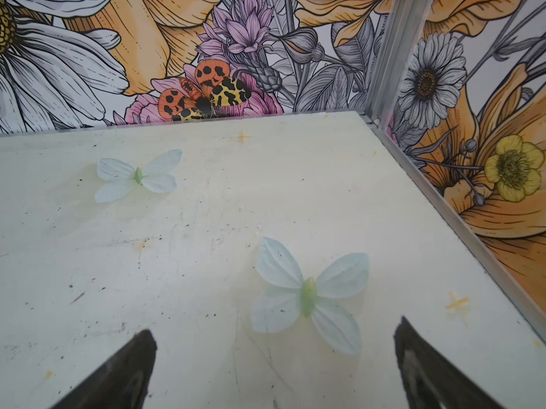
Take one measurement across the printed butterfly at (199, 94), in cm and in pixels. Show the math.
Actual size ≈ 13.2 cm
Edges: (162, 116), (231, 77)
Size in pixels = √((231 - 162)² + (116 - 77)²) = 79 px
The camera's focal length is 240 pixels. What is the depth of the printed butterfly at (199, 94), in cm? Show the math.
Distance from the camera = focal length · actual size / size in pixels = 240 · 13.2 / 79 = 40.1 cm
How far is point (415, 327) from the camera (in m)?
0.19
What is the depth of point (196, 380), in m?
0.17
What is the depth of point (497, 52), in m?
0.26
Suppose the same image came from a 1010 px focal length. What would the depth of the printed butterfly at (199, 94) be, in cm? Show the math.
Distance from the camera = focal length · actual size / size in pixels = 1010 · 13.2 / 79 = 168.8 cm
